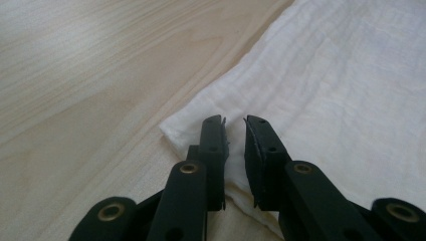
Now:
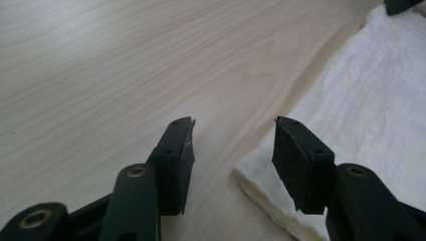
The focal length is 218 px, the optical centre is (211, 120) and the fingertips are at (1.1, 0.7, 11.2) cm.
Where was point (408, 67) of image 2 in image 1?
[378, 16]
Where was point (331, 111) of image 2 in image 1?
[271, 61]
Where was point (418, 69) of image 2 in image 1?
[391, 17]
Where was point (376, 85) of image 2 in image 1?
[331, 33]
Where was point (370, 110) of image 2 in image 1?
[324, 59]
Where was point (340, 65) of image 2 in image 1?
[289, 15]
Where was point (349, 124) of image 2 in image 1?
[294, 73]
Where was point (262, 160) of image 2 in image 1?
[189, 121]
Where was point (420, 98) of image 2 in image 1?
[391, 45]
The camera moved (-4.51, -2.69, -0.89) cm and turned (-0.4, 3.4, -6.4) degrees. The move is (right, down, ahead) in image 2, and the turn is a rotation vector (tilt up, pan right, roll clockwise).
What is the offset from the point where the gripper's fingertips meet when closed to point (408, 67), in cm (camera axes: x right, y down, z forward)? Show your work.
Same point in image 1: (378, 16)
Lens distortion: small
Without the rotation = (378, 16) rotated by (0.4, -3.4, 6.4) degrees = (369, 36)
Parallax in x = 369 − 408 = -39 px
Pixels from centre = 369 − 211 = 158 px
Depth = (focal length × move right − pixels from centre × move ahead) / parallax = (218 × (-4.51) − 158 × (-0.89)) / (-39) = (-983.18 − (-140.62)) / (-39) = -842.56 / (-39) = 21.6 cm
Right of the camera ≈ 19.7 cm
Down from the camera ≈ -5.2 cm
Offset = (right, down, depth) − fingertips = (19.7, -5.2, 21.6) − (1.1, 0.7, 11.2) = (18.6, -5.9, 10.4) cm
Between the fingers? no
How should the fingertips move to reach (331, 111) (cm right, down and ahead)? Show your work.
Same point in image 1: (271, 61)
Lens distortion: small
Without the rotation = (271, 61) rotated by (0.4, -3.4, 6.4) degrees = (264, 67)
Parallax in x = 264 − 331 = -67 px
Pixels from centre = 264 − 211 = 53 px
Depth = (focal length × move right − pixels from centre × move ahead) / parallax = (218 × (-4.51) − 53 × (-0.89)) / (-67) = (-983.18 − (-47.17)) / (-67) = -936.01 / (-67) = 14.0 cm
Right of the camera = (x − centre x) × depth / focal length = (331 − 211) × 14.0 / 218 = 7.7 cm
Down from the camera = (y − centre y) × depth / focal length = (111 − 120) × 14.0 / 218 = -0.6 cm
Offset = (right, down, depth) − fingertips = (7.7, -0.6, 14.0) − (1.1, 0.7, 11.2) = (6.6, -1.3, 2.8) cm
Between the fingers? no
